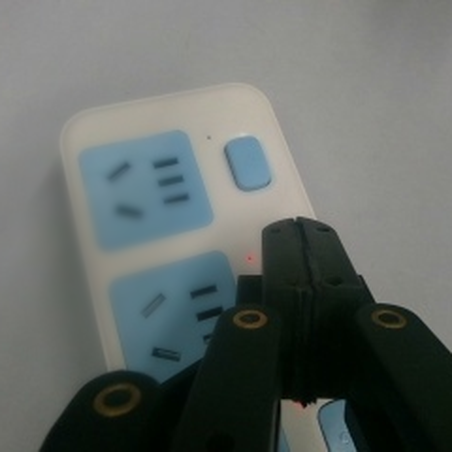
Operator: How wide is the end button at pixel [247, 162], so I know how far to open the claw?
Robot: 0.012 metres
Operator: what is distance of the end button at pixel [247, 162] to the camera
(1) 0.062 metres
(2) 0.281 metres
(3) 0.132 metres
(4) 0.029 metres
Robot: 3
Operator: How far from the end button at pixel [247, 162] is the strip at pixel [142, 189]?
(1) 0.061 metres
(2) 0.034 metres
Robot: 2
